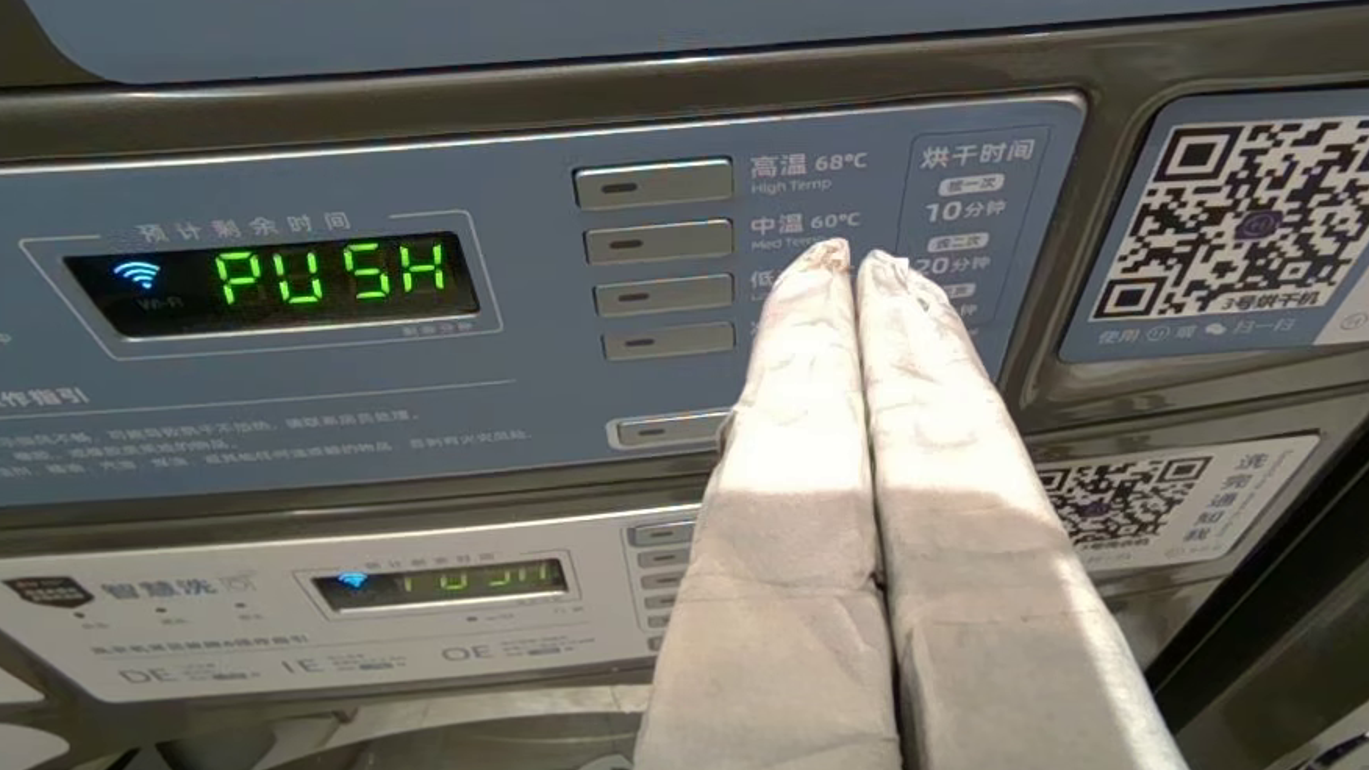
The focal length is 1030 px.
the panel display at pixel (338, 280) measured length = 6.9 cm
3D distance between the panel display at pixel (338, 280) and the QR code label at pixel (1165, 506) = 26.8 cm
